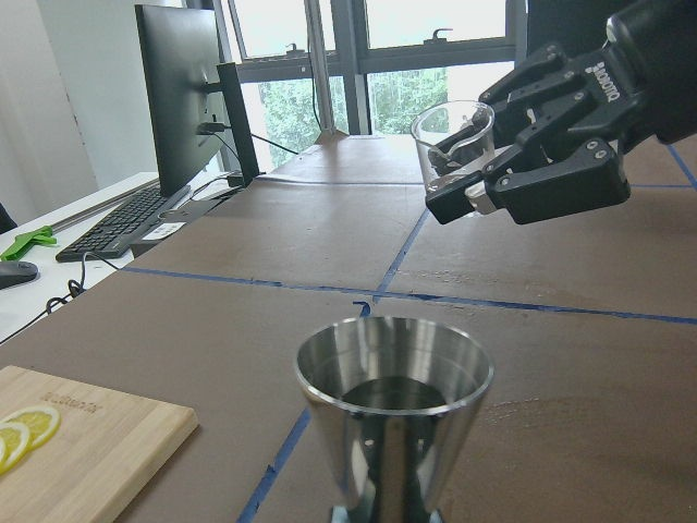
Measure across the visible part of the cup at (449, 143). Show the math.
Physical span ≈ 5.1 cm
Edges: (417, 152), (493, 133)
Apparent span = √((493 − 417)² + (152 − 133)²) = 78 px
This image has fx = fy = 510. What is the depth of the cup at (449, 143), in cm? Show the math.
Depth = focal length × physical span / apparent span = 510 × 5.1 / 78 = 33.3 cm
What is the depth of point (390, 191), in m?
0.929
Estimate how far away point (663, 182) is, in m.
0.818
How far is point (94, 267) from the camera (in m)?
1.016
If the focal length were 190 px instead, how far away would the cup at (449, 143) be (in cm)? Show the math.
Depth = focal length × physical span / apparent span = 190 × 5.1 / 78 = 12.4 cm
